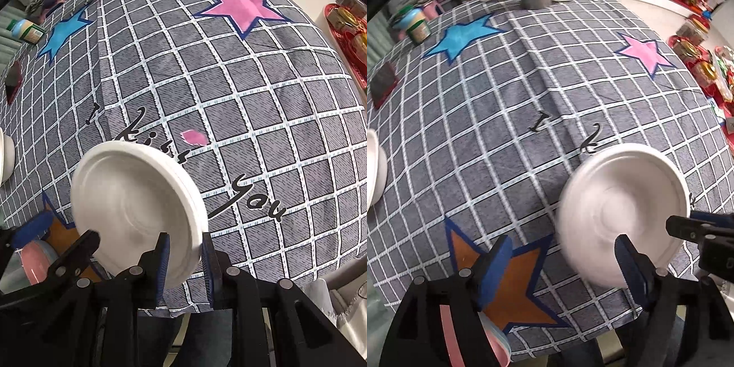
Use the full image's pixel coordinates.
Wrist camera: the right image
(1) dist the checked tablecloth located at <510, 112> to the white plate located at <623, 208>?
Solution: About 21.4 centimeters.
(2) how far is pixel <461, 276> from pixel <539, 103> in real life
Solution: About 24.6 centimeters.
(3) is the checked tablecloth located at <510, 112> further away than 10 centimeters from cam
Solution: Yep.
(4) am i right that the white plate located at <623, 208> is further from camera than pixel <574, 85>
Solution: Nope.
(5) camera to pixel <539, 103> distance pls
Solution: About 24.6 centimeters.
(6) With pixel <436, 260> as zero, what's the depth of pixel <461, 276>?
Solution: About -15.0 centimeters.
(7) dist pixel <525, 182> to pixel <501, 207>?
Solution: About 4.8 centimeters.
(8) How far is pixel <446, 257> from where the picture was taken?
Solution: About 21.9 centimeters.
